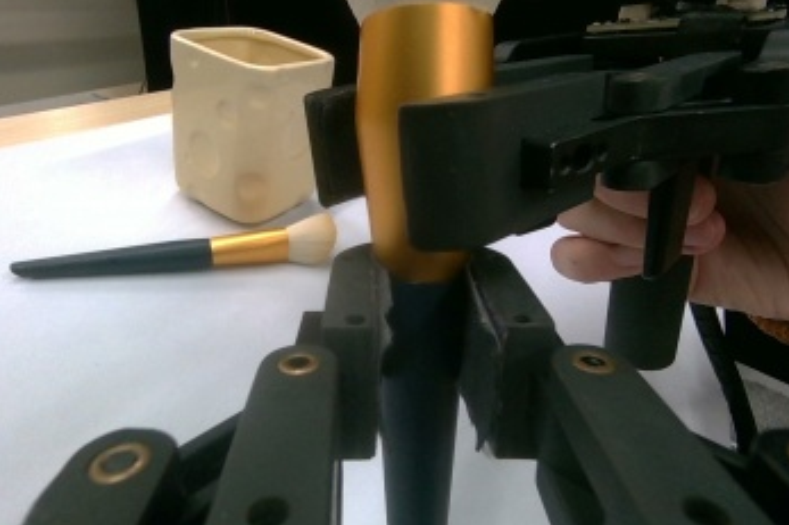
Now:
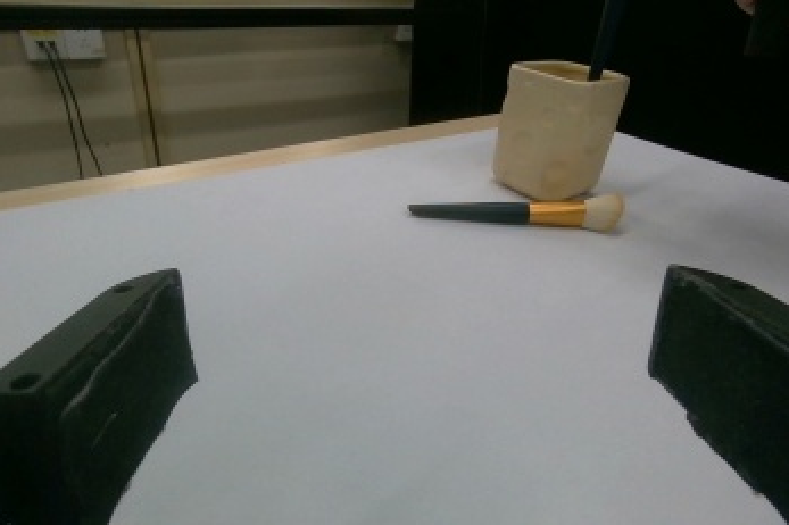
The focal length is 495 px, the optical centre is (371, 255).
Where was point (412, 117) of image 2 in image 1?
[148, 73]
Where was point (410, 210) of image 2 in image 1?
[14, 271]
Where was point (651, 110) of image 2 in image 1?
hidden
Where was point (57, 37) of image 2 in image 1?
out of view
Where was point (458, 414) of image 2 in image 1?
out of view
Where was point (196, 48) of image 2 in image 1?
out of view
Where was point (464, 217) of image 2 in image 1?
[112, 269]
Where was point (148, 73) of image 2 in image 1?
out of view
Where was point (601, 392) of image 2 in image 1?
out of view
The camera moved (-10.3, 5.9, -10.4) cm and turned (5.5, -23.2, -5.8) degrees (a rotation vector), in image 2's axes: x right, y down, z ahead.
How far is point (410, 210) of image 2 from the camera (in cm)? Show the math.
Match in image 1: (14, 271)
Lens distortion: small
Corrected for the turn = (14, 271) rotated by (-5.5, 23.2, 5.8) degrees = (257, 291)
Parallax in x = 257 - 410 = -153 px
Pixels from centre = 257 - 371 = -114 px
Depth = (focal length * move right - pixels from centre * move ahead) / parallax = (495 * (-10.3) - (-114) * (-10.4)) / (-153) = (-5098.5 - 1185.6) / (-153) = -6284.1 / (-153) = 41.1 cm
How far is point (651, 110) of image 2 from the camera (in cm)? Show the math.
Match in image 1: hidden, so can't triangulate
Depth ≈ 102.0 cm
